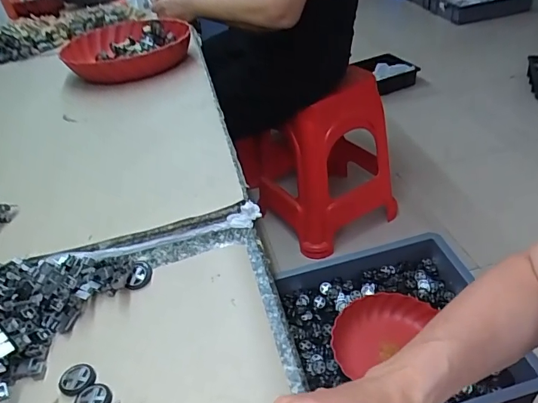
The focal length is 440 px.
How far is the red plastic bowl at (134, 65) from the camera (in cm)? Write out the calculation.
Edge pixels: (61, 61), (190, 35)
Real size ≈ 25.1 cm
Size in the image = √((190 - 61)² + (61 - 35)²) = 132 px
Distance from the camera = focal length · real size / size in the image = 440 · 25.1 / 132 = 83.7 cm
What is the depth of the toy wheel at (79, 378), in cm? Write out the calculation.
Edge pixels: (60, 390), (93, 368)
Real size ≈ 3.4 cm
Size in the image = √((93 - 60)² + (390 - 368)²) = 40 px
Distance from the camera = focal length · real size / size in the image = 440 · 3.4 / 40 = 37.4 cm
